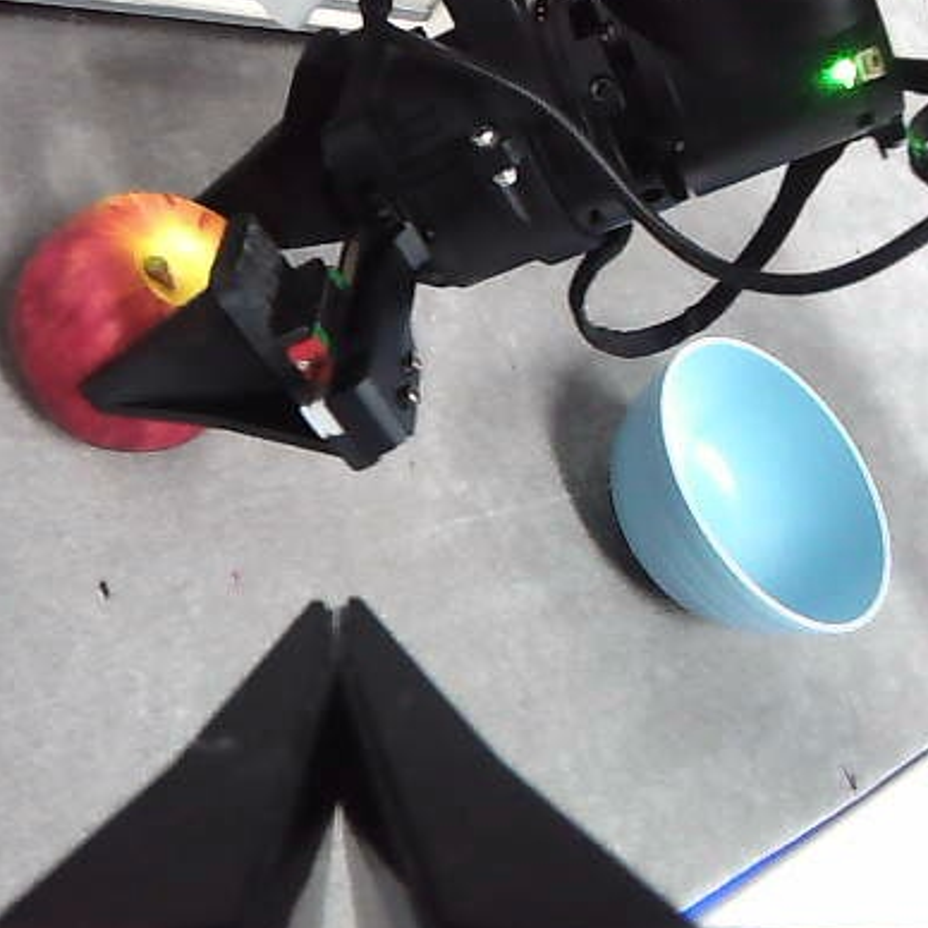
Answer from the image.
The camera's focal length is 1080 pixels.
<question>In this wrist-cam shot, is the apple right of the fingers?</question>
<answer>No.</answer>
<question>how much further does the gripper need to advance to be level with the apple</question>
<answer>188 millimeters ahead.</answer>
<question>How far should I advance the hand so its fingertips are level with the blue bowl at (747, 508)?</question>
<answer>Something like 322 millimeters.</answer>
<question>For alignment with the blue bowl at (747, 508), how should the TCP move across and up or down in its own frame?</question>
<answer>You'd move 178 millimeters to the right and 155 millimeters down.</answer>
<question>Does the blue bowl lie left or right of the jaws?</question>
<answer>From what I can see, right.</answer>
